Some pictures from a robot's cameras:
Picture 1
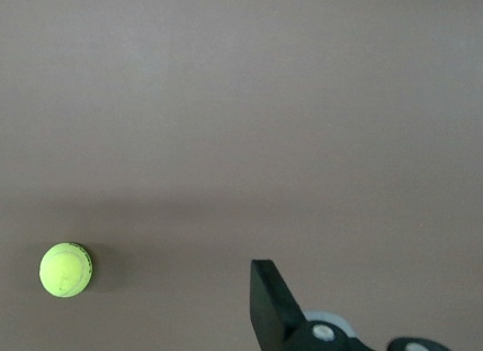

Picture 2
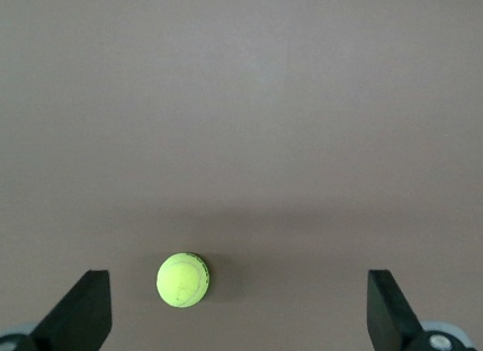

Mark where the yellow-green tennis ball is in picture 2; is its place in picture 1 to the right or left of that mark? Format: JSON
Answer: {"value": "left"}
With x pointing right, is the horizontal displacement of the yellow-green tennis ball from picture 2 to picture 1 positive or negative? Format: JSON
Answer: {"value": "negative"}
